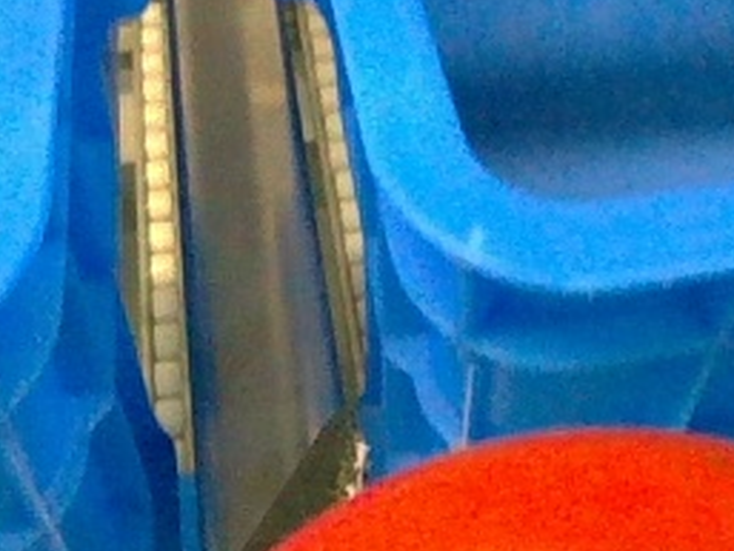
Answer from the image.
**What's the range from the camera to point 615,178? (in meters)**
0.375m

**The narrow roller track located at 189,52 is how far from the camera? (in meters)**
0.384m

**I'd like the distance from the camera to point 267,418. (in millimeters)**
304mm

